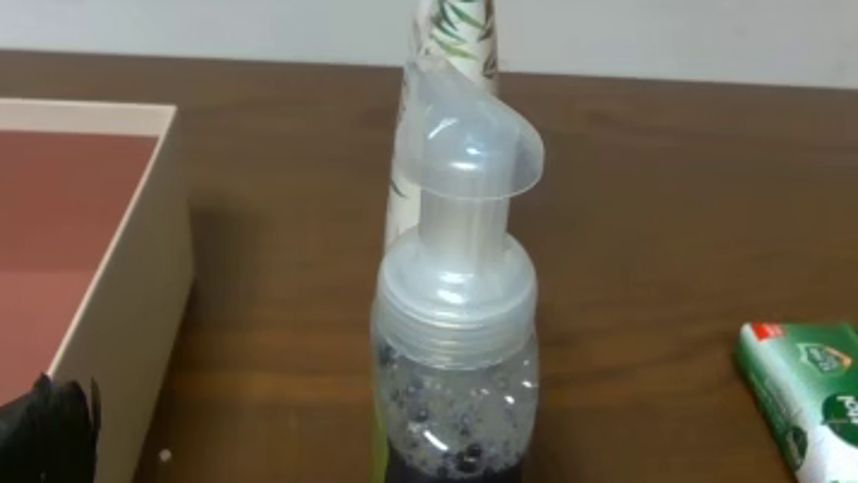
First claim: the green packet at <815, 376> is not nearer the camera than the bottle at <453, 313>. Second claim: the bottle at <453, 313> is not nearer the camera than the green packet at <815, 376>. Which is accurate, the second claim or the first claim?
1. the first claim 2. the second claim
1.
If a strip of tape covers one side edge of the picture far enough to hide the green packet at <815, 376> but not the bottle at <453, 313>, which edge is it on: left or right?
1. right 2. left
1.
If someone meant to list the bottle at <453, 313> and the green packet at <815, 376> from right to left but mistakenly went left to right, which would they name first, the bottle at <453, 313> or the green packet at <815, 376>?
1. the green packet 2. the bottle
2.
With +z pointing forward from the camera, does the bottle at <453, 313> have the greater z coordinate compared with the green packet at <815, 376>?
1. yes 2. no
2.
